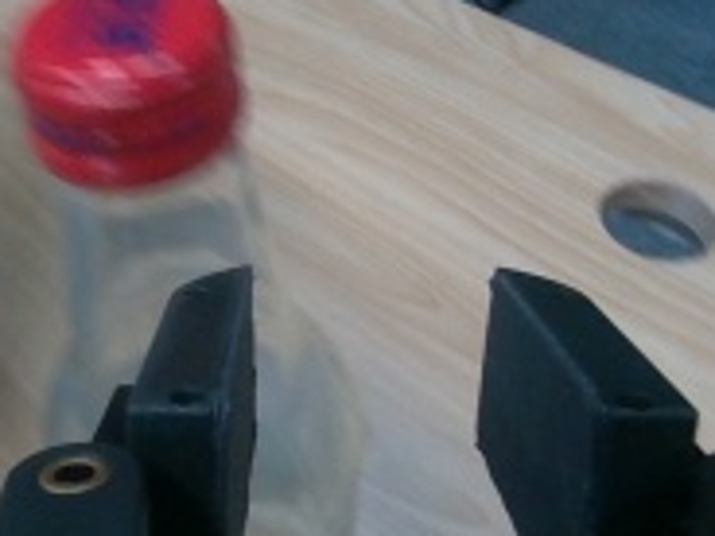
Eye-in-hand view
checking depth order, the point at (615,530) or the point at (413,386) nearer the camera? The point at (615,530).
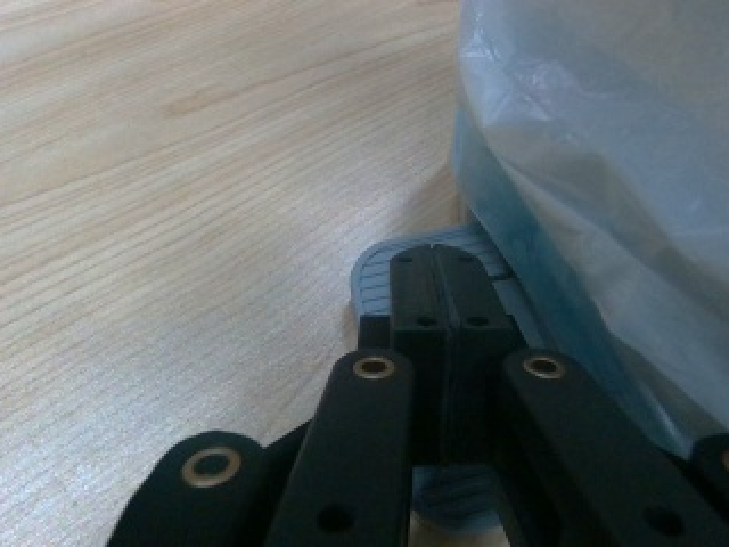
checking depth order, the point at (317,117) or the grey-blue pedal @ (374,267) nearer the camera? The grey-blue pedal @ (374,267).
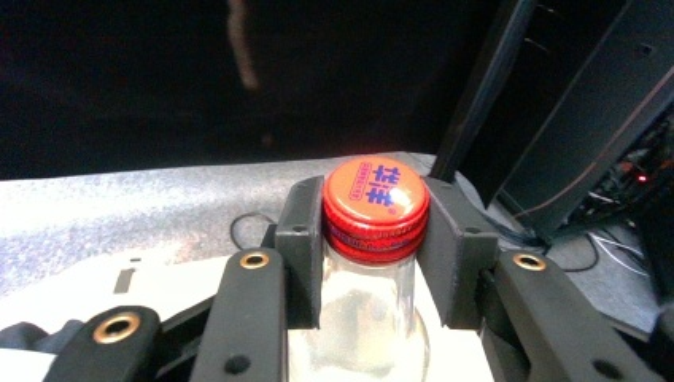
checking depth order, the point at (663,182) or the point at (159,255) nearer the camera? The point at (159,255).
